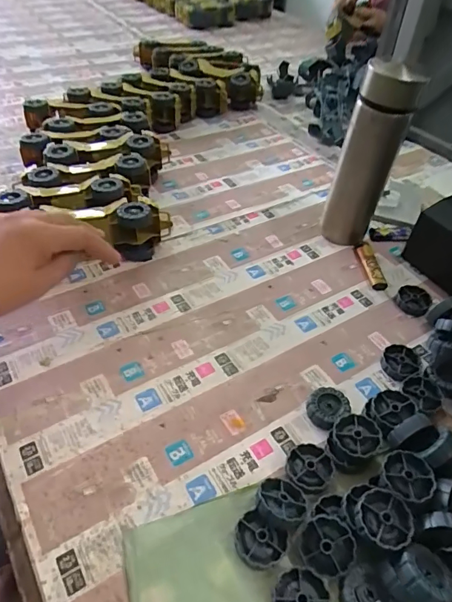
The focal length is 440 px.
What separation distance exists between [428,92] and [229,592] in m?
0.82

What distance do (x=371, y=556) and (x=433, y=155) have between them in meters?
0.73

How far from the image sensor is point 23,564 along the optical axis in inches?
12.54

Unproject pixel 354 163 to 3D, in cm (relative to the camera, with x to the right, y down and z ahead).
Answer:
(15.0, -16.0, 51.3)

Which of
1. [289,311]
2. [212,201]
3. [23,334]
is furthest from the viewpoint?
[212,201]

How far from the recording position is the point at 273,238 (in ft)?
1.94

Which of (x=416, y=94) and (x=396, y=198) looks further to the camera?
(x=396, y=198)

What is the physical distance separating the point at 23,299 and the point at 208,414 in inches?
7.43

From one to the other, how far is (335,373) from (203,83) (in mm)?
697

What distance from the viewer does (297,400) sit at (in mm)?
419

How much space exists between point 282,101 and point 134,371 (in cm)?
79.9

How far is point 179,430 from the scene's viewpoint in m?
0.39

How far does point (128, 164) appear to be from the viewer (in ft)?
2.00

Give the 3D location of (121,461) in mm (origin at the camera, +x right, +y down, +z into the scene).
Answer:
(-87, 133, 363)

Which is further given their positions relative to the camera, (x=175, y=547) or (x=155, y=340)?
(x=155, y=340)

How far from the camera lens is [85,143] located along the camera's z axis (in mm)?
656

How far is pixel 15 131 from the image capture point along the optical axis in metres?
0.82

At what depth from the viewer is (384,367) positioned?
1.473ft

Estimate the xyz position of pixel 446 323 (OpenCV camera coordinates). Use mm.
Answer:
(223, 23, 442)

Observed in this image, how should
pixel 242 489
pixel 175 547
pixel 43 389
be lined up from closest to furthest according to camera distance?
1. pixel 175 547
2. pixel 242 489
3. pixel 43 389

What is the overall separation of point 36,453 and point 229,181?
0.49m

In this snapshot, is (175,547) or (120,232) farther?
(120,232)

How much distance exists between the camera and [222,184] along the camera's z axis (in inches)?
27.51
